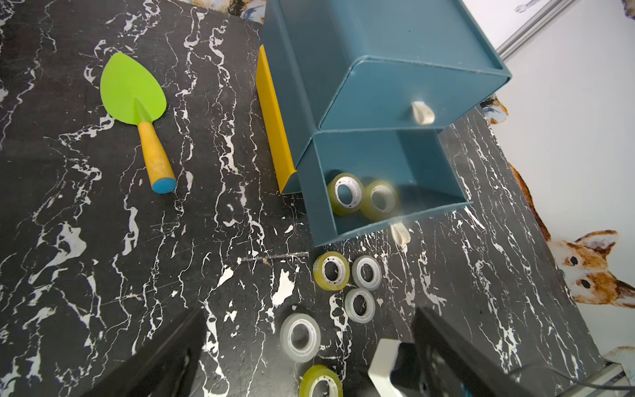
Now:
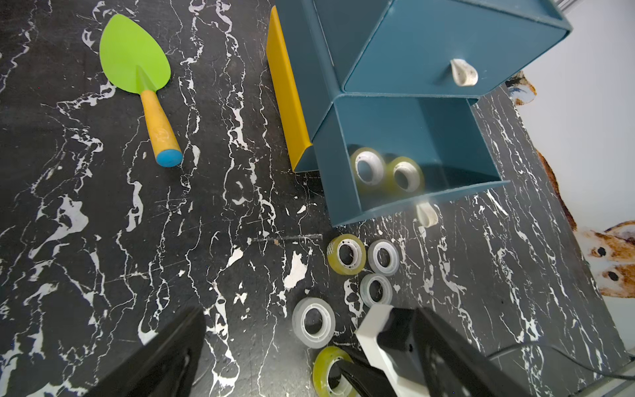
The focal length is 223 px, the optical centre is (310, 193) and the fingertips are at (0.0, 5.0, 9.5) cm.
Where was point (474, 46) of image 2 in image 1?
[429, 91]
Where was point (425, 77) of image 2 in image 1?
[391, 115]
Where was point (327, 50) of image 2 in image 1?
[305, 93]
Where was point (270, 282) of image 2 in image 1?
[259, 299]
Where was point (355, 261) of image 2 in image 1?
[339, 277]
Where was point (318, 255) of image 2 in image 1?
[305, 272]
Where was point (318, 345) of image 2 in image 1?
[305, 359]
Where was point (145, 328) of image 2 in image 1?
[138, 347]
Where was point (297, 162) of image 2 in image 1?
[284, 185]
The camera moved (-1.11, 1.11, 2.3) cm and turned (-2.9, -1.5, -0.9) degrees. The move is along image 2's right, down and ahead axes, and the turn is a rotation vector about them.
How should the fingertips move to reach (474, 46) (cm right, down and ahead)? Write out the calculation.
Match in image 1: (429, 91)
Lens distortion: small
Corrected for the turn = (429, 91) rotated by (2.9, 1.5, 0.9) degrees = (441, 77)
Parallax in x = 441 - 474 = -33 px
Pixels from centre = 441 - 310 = 131 px
Depth = (focal length * move right - pixels from centre * move ahead) / parallax = (223 * (-1.11) - 131 * 2.3) / (-33) = (-247.53 - 301.3) / (-33) = -548.83 / (-33) = 16.6 cm
Right of the camera ~ 12.3 cm
Down from the camera ~ -10.3 cm
From the fingertips = (right, down, depth) - fingertips = (12.3, -10.3, 16.6) - (0.0, 5.0, 9.5) = (12.3, -15.3, 7.1) cm
Between the fingers? no
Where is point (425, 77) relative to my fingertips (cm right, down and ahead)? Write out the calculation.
Match in image 1: (391, 115)
Lens distortion: small, but non-square pixels can throw off triangulation
Depth ~ 19.4 cm
Right of the camera ~ 10.0 cm
Down from the camera ~ -9.5 cm
From the fingertips = (right, down, depth) - fingertips = (10.0, -9.5, 19.4) - (0.0, 5.0, 9.5) = (10.0, -14.5, 9.9) cm
Between the fingers? no
